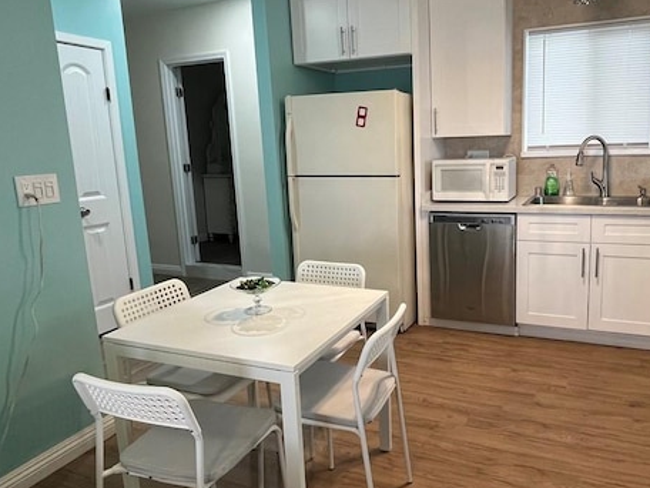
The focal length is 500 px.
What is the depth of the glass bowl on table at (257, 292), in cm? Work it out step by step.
Edge pixels: (234, 282), (279, 282)
True size ≈ 17.3 cm
Apparent size = 279 − 234 = 45 px
Depth = focal length × true size ÷ apparent size = 500 × 17.3 ÷ 45 = 192.2 cm
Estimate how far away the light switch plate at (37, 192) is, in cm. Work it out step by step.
Edge pixels: (15, 192), (59, 186)
True size ≈ 18.0 cm
Apparent size = √((59 − 15)² + (192 − 186)²) = 44 px
Depth = focal length × true size ÷ apparent size = 500 × 18.0 ÷ 44 = 204.5 cm
